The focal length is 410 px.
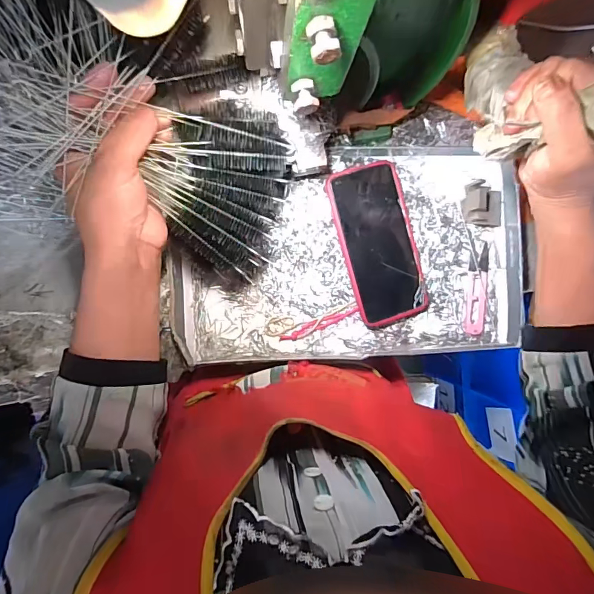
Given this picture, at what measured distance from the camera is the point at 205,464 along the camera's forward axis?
0.301 meters

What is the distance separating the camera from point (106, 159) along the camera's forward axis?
0.283 meters

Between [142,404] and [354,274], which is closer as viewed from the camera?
[142,404]

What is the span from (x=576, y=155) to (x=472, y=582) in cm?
25.2

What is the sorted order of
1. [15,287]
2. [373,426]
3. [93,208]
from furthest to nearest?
[15,287] → [373,426] → [93,208]

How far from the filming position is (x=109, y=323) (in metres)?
0.306

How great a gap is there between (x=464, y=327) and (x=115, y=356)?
355 mm

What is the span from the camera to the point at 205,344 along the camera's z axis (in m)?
0.429

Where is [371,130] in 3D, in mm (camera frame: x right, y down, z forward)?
(79, -177, 440)

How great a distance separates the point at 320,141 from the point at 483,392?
2.324 feet

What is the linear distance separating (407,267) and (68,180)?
0.315m

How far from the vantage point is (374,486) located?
26.9cm

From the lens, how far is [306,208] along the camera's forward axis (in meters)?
0.423

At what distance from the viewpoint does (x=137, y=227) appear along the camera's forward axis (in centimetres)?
29.8

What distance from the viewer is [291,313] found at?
1.436ft

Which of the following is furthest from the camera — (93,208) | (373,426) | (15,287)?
(15,287)

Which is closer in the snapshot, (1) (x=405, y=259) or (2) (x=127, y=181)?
(2) (x=127, y=181)

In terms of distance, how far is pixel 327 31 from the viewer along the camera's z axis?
19.9 centimetres

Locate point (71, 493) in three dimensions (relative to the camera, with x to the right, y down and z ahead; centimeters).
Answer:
(-15.8, 13.8, 29.0)

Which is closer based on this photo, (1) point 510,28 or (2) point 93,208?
(2) point 93,208

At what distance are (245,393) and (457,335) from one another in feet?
0.794

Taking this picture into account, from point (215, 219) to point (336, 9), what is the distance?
180mm

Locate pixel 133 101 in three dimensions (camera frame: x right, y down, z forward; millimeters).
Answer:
(-119, -142, 302)
